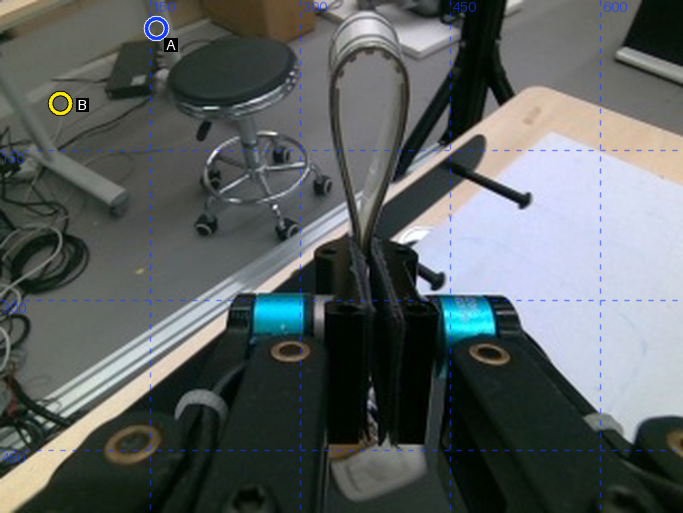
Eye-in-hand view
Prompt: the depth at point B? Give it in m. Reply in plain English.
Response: I'd say 1.92 m.

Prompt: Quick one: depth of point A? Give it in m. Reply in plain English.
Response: I'd say 1.67 m.

